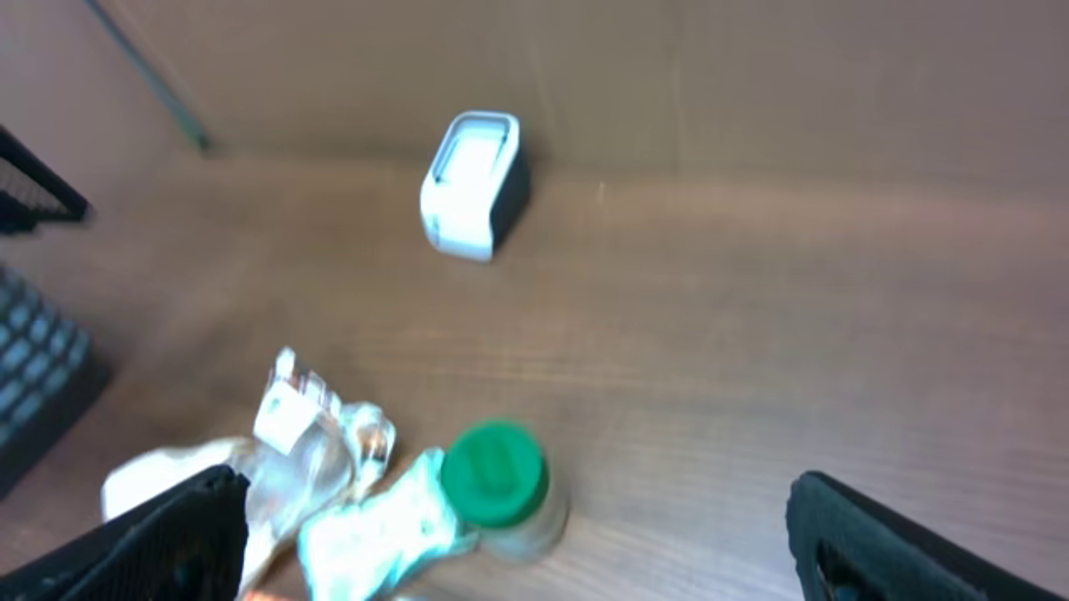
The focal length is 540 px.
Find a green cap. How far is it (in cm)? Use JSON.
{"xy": [495, 473], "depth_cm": 33.2}
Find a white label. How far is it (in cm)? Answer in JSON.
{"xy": [288, 414], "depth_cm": 44.4}
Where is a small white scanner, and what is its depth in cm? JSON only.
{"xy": [476, 182], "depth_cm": 55.6}
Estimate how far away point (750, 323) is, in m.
0.45
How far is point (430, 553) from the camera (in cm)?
37.5
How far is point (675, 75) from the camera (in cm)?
50.9
